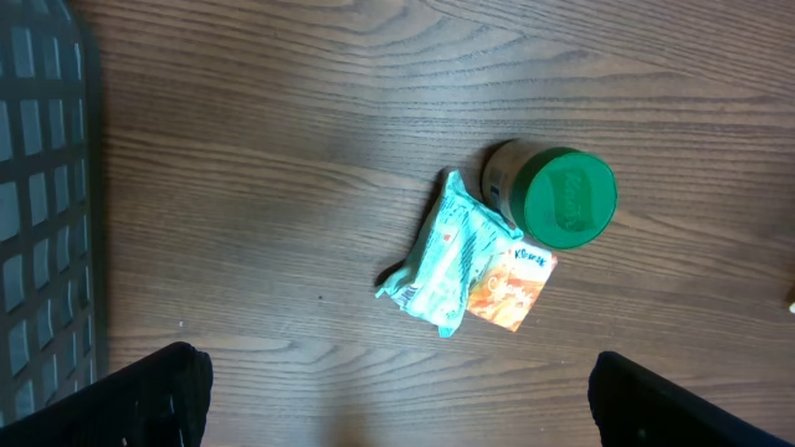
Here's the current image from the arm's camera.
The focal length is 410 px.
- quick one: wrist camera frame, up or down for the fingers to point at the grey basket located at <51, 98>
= up
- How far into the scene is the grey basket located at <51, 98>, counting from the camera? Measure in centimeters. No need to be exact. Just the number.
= 21
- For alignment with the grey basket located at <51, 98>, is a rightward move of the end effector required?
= Nope
